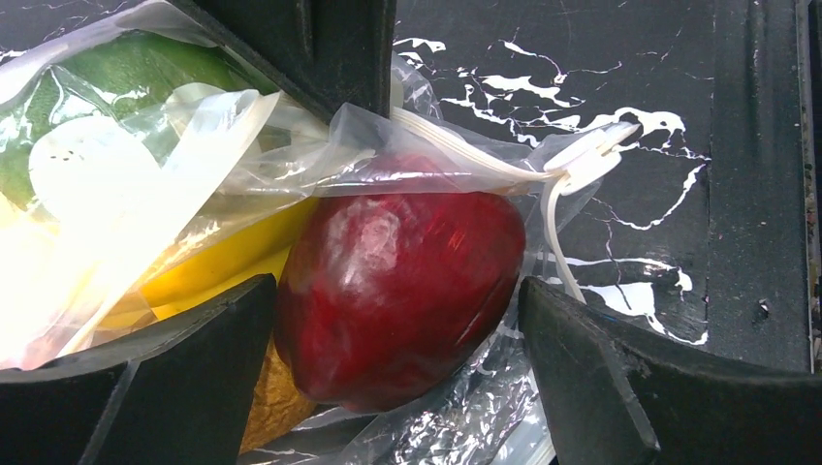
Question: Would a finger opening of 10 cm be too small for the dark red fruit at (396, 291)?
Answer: No.

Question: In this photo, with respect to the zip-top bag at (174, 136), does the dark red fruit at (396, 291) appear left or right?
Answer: Right.

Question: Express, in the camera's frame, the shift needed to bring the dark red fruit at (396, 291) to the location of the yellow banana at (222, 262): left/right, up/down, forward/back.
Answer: 5.4 cm left; 0.6 cm up; 2.0 cm forward.

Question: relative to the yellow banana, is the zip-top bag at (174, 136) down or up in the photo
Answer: Up.

